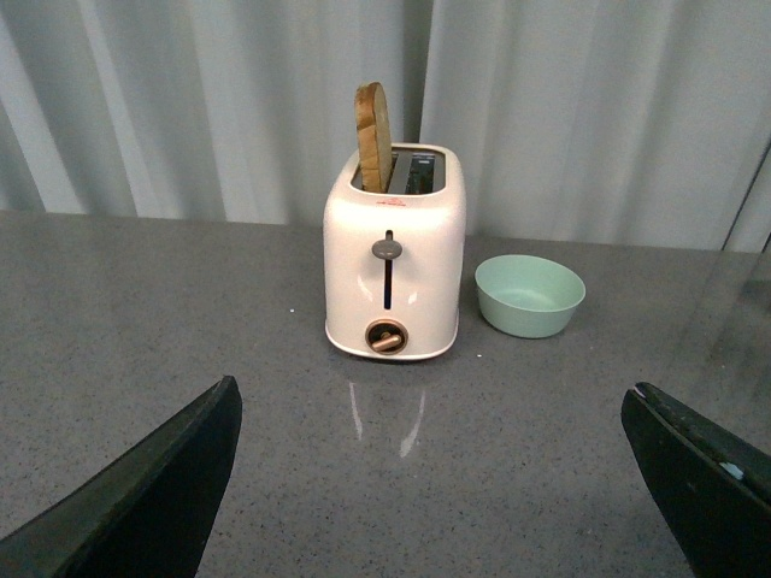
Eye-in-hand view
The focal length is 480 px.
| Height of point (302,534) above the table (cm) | 0.0 |
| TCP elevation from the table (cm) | 23.6 |
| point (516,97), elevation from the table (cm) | 20.5 |
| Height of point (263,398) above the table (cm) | 0.0 |
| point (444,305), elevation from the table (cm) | 7.4 |
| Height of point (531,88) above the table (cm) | 21.7 |
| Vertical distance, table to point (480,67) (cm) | 24.0 |
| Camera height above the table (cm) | 30.7 |
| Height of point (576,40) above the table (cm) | 27.4 |
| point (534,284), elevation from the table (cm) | 1.9 |
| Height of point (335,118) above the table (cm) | 17.3 |
